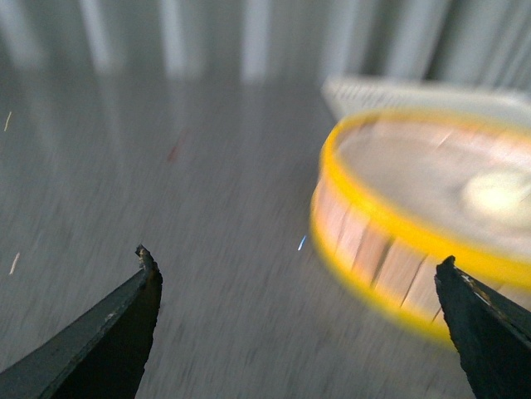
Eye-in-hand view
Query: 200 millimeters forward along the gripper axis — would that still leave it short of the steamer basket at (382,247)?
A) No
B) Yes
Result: A
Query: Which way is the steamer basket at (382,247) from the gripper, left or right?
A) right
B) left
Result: A
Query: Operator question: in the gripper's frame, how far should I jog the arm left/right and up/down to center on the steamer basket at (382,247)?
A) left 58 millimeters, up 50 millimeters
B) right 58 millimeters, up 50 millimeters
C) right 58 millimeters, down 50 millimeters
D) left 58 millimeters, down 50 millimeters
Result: C
